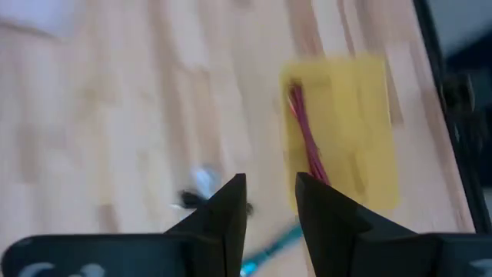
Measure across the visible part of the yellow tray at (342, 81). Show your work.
Physical size ≈ 15.2 cm
Opposite edges: (284, 140), (391, 131)
Apparent size = √((391 - 284)² + (140 - 131)²) = 107 px
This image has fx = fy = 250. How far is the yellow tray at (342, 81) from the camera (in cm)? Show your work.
Distance = focal length × physical size / apparent size = 250 × 15.2 / 107 = 35.5 cm
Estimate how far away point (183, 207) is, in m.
0.366
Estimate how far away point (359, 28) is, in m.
0.365
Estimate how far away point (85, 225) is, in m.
0.374
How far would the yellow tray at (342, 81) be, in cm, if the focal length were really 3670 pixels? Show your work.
Distance = focal length × physical size / apparent size = 3670 × 15.2 / 107 = 521.3 cm
